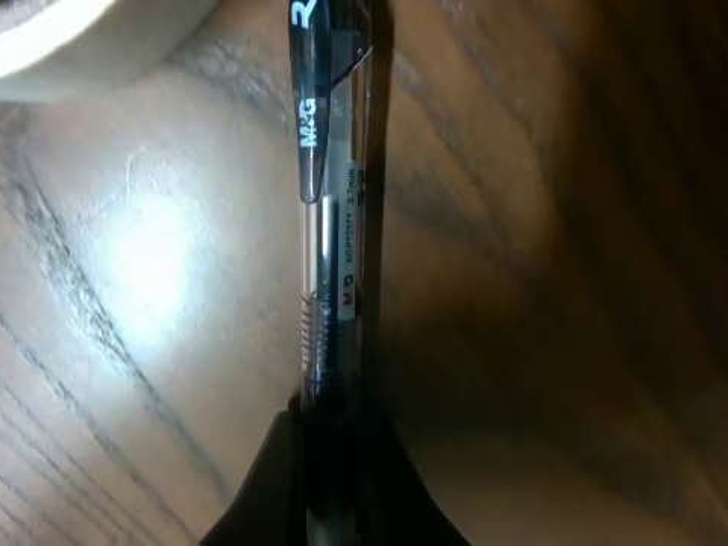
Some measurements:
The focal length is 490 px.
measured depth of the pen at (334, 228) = 0.079 m
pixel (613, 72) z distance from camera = 0.081 m
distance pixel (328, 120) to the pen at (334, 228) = 0.017 m
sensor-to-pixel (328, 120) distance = 0.076 m
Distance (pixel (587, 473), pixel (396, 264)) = 0.058 m
